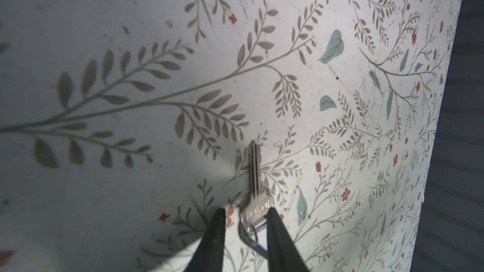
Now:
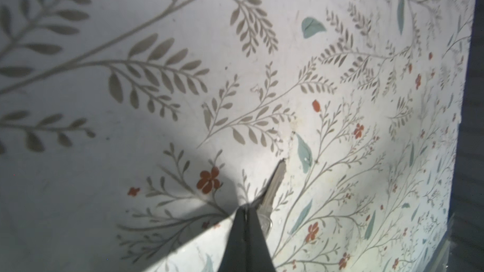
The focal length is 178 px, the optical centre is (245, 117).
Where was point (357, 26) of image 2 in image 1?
[358, 108]
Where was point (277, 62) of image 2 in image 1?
[297, 126]
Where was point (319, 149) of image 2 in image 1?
[314, 205]
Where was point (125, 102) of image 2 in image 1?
[183, 137]
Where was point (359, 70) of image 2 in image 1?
[354, 142]
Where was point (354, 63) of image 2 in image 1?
[351, 136]
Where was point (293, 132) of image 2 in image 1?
[297, 186]
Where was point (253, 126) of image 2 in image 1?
[269, 176]
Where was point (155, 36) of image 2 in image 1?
[220, 91]
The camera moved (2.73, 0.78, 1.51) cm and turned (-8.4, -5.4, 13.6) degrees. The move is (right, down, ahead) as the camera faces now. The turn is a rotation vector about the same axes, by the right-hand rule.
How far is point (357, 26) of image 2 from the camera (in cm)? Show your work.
In image 1: (358, 108)
Lens distortion: small, but non-square pixels can throw off triangulation
Depth by eye: about 13.6 cm
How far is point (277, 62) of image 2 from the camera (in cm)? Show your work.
In image 1: (297, 126)
Lens distortion: small
Without the rotation = (297, 126) rotated by (8.4, 5.4, -13.6) degrees = (314, 85)
Parallax in x = 314 - 277 = 37 px
Pixels from centre = 314 - 245 = 69 px
Depth = (focal length * move right - pixels from centre * move ahead) / parallax = (178 * 2.73 - 69 * 1.51) / 37 = (485.94 - 104.19) / 37 = 381.75 / 37 = 10.3 cm
